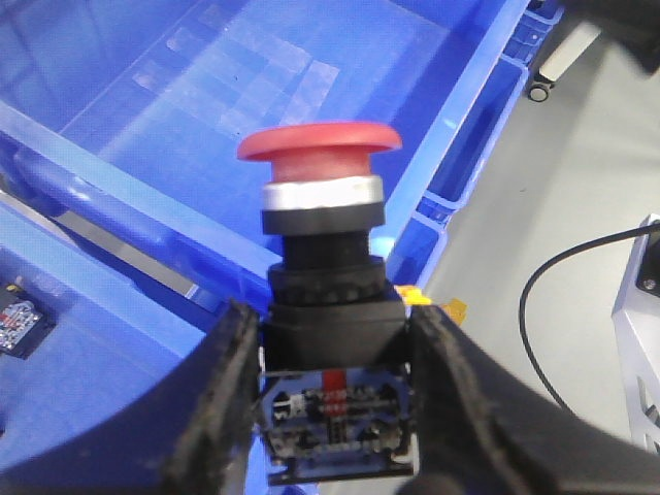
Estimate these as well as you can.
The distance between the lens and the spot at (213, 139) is 49.9 centimeters.
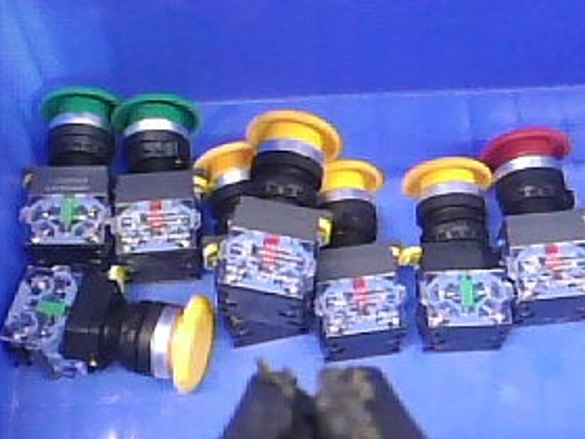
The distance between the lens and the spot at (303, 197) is 39.2 centimeters.
